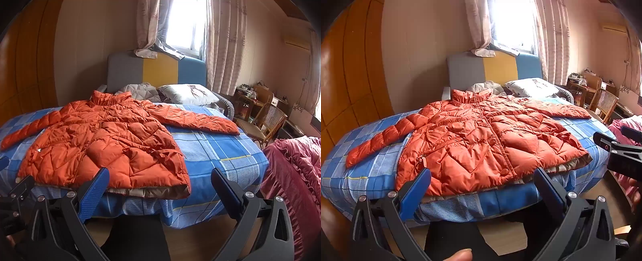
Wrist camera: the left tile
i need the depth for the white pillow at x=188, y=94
97.0 centimeters.
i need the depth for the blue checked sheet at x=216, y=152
38.8 centimeters.
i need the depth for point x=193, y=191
27.8 centimeters.
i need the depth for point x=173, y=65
119.1 centimeters.
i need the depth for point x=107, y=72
107.2 centimeters.
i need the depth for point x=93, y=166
22.3 centimeters.
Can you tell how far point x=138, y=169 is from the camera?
24.5 centimeters.
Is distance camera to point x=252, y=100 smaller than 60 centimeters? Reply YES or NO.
NO.
